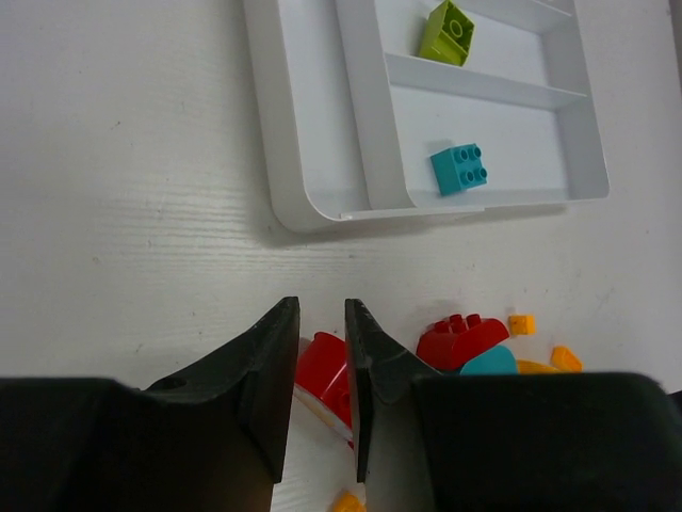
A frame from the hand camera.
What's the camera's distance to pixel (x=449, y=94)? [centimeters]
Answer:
Somewhere near 33.1 centimeters.
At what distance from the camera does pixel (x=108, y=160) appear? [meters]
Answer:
Approximately 0.199 meters.
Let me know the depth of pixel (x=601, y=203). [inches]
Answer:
Depth: 17.9 inches.
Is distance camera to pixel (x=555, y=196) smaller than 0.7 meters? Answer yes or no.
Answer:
Yes.
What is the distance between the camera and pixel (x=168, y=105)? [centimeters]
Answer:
21.7 centimeters or so.
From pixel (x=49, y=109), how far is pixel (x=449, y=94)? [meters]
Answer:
I'd say 0.269 meters.
